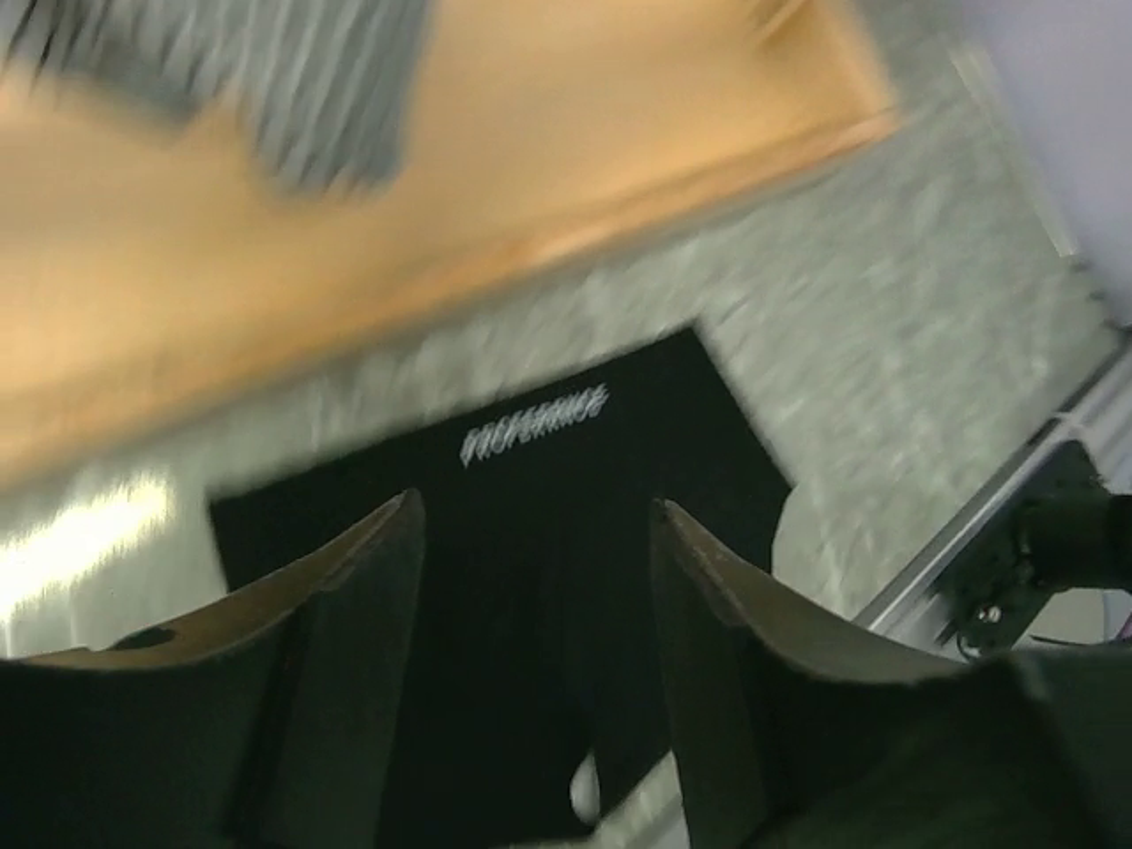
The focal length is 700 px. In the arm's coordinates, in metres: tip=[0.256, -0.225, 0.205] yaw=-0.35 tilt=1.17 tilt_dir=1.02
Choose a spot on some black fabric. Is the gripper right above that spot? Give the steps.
Black fabric: pixel (533, 673)
Going straight down, the gripper lands at: (381, 557)
Error right in the image ≈ 0.076 m
Error up in the image ≈ -0.052 m
Image right, in the arm's axes = (cos(yaw), sin(yaw)) = (cos(-0.35), sin(-0.35)) = (0.939, -0.343)
Image up, in the arm's axes = (-sin(yaw), cos(yaw)) = (0.343, 0.939)
Move = error right × image right + error up × image up = 0.076 × (0.939, -0.343) + (-0.052) × (0.343, 0.939) = (0.054, -0.075) m
Goal = tip + move = (0.256, -0.225) + (0.054, -0.075) = (0.310, -0.300) m
Length of the move = √(0.054² + (-0.075)²) = 0.092 m
Lined up (within 0.02 m)? 0.092 ≥ 0.02, so no
